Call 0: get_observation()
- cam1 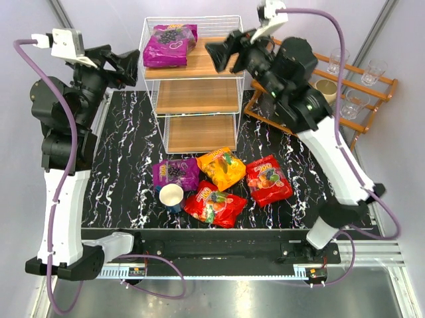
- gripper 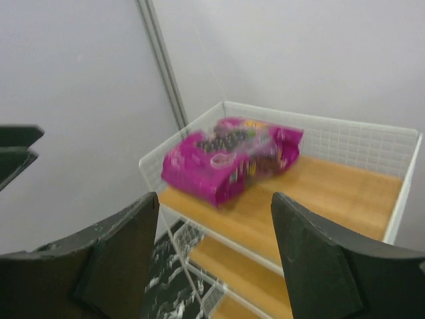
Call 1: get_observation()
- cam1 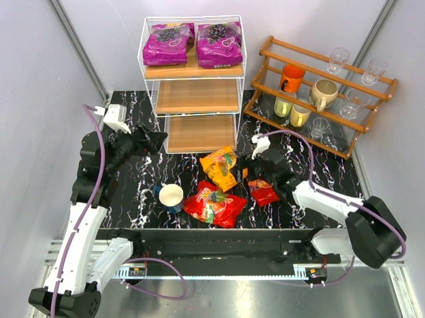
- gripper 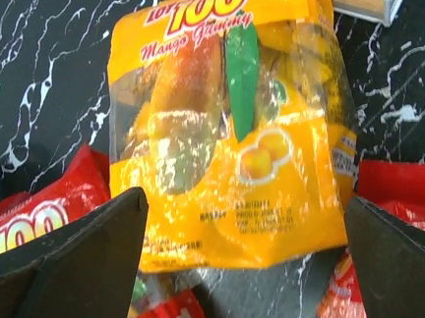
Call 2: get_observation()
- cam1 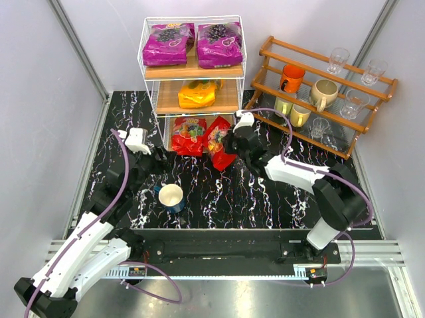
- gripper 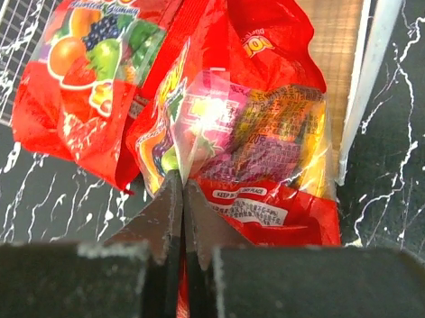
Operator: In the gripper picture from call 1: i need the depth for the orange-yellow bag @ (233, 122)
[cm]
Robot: roughly 18.8 centimeters
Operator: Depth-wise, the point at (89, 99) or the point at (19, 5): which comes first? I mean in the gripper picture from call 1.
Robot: the point at (89, 99)
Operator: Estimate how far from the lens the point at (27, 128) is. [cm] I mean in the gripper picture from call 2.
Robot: roughly 28.8 centimeters
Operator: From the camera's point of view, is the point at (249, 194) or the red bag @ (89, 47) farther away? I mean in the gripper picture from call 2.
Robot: the red bag @ (89, 47)
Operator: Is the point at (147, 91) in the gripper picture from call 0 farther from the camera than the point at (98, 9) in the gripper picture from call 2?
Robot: yep
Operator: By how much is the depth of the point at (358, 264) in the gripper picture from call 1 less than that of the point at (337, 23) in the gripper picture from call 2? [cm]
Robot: 14.6 centimeters
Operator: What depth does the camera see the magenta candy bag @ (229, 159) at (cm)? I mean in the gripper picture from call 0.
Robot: roughly 33.5 centimeters
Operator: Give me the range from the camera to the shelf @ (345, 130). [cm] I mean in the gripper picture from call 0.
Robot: roughly 35.3 centimeters
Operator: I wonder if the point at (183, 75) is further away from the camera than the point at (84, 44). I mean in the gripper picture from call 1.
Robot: nope
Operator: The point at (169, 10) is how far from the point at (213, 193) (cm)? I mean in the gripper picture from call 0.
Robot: roughly 56.2 centimeters
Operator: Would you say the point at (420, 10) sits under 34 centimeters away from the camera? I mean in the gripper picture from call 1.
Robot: yep
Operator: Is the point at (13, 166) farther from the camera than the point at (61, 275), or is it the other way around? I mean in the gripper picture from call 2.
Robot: the point at (13, 166)
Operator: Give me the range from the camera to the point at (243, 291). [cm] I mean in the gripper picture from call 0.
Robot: roughly 42.1 centimeters
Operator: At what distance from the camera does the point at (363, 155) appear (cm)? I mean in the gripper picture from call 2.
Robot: roughly 26.1 centimeters
